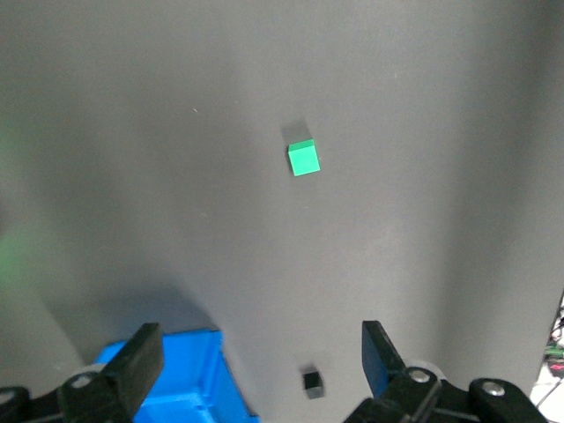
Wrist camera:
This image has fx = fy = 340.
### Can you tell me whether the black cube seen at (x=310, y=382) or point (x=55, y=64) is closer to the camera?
Point (x=55, y=64)

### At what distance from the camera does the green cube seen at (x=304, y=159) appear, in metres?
0.464 m

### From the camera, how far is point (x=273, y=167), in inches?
19.6 in

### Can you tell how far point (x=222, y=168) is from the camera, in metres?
0.502 m

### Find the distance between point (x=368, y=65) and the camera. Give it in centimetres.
43.2 cm

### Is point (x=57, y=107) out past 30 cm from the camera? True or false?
True

